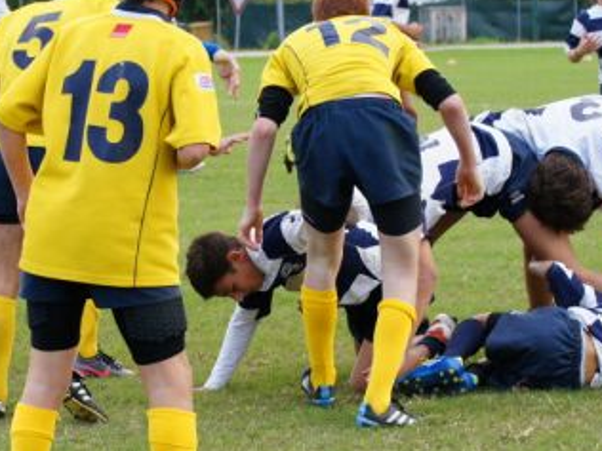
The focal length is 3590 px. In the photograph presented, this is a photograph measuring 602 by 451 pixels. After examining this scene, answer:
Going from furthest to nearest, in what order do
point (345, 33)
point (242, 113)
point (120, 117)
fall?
point (242, 113) → point (345, 33) → point (120, 117)

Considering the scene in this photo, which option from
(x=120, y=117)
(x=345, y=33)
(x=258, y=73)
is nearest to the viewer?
(x=120, y=117)

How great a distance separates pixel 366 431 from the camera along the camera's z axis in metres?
14.1

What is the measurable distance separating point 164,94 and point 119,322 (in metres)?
0.72

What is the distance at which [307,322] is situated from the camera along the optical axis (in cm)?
1525

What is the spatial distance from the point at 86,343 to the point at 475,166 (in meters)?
3.02

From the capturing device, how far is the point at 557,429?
13807 mm

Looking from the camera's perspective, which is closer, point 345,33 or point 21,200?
point 21,200

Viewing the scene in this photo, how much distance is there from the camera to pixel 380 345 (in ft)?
46.9

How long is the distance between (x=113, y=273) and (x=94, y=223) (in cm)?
15

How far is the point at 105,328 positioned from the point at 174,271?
8906mm

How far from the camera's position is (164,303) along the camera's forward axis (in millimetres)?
10420

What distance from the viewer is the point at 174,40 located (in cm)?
1035

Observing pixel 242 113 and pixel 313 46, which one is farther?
pixel 242 113

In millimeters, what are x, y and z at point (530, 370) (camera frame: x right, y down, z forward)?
(973, 614, 15255)

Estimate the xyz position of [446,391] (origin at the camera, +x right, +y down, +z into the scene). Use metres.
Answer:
(0.62, 0.71, 15.42)

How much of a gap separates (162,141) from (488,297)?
9.95m

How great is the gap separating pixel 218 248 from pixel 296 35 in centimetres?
95

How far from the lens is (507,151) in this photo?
52.5ft

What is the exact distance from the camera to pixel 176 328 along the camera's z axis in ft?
34.2

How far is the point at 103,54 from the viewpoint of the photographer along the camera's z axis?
10.3 meters

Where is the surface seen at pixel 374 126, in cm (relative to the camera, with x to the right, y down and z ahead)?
(29, -39, 1417)

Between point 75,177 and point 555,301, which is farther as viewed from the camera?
point 555,301
